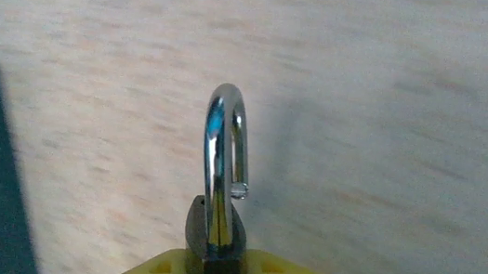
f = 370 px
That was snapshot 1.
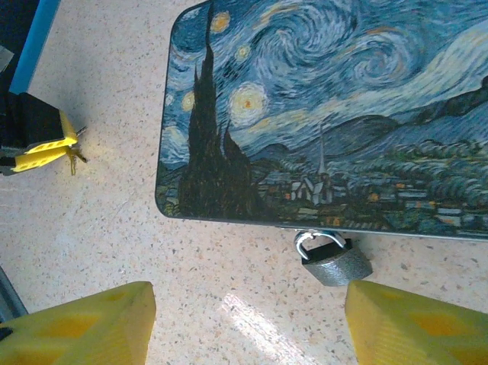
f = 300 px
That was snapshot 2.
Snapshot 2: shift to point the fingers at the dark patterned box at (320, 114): right by 3.1 centimetres, up by 4.3 centimetres
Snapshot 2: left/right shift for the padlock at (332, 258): right by 4.6 centimetres
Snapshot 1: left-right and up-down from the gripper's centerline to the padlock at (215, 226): left by 0.1 centimetres, up by 2.3 centimetres
